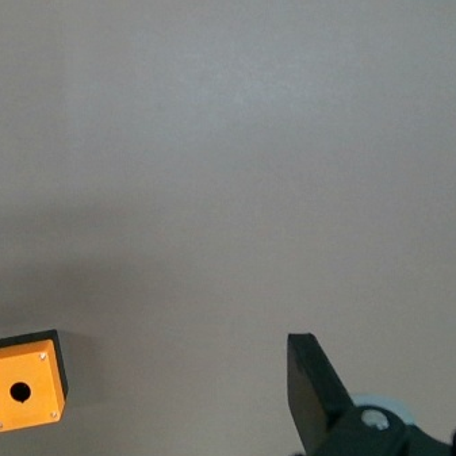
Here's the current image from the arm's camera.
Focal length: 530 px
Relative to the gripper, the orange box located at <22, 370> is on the left.
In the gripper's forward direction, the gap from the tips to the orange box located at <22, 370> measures 0.367 m.
